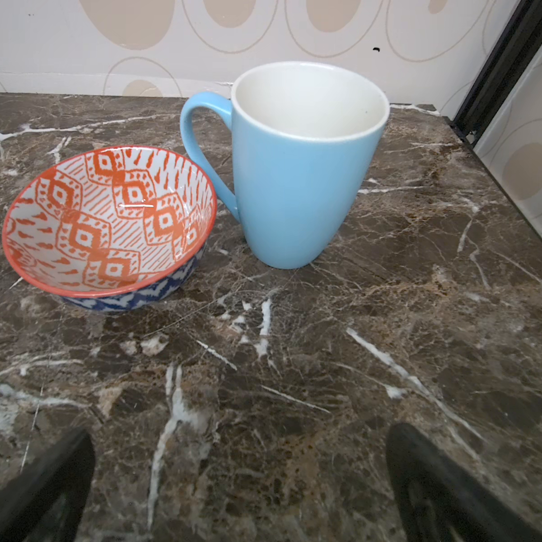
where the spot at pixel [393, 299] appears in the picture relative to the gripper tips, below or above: above
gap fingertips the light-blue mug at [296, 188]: 0.113 m
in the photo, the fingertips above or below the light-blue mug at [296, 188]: below
